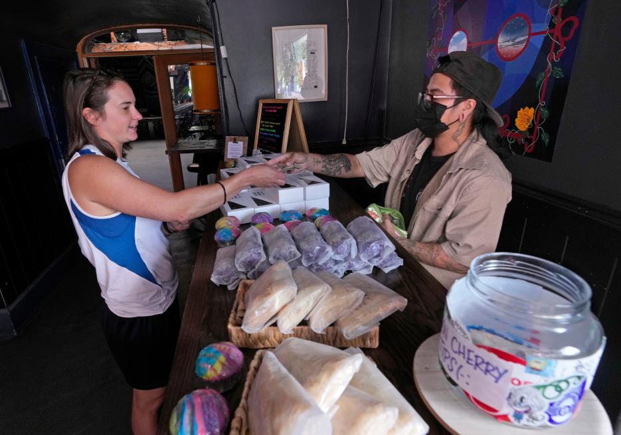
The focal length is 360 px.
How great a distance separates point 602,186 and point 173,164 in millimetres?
5427

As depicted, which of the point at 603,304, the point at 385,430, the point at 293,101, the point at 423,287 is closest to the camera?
the point at 385,430

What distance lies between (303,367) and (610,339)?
1842 millimetres

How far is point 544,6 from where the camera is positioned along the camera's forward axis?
72.9 inches

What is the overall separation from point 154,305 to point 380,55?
3.19 metres

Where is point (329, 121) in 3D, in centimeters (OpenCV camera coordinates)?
(20, -100, 374)

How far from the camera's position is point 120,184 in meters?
1.25

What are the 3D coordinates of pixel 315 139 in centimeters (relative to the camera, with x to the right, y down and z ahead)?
(5, -82, 376)

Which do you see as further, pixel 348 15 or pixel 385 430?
pixel 348 15

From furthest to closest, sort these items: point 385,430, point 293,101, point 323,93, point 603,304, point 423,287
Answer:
point 323,93, point 293,101, point 603,304, point 423,287, point 385,430

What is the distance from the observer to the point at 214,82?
376cm

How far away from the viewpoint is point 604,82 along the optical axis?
1644 mm

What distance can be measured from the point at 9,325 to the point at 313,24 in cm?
366

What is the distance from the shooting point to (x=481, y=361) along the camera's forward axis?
594mm

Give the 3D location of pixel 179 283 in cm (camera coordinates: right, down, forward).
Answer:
(-129, 66, 354)

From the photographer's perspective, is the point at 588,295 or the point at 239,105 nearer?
the point at 588,295

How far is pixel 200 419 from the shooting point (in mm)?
648

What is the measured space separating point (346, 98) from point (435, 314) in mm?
3038

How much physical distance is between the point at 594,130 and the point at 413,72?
183cm

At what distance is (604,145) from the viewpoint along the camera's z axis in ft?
5.46

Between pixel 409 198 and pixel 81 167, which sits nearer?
pixel 81 167

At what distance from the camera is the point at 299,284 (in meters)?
0.96

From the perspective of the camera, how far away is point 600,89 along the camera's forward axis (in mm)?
1660
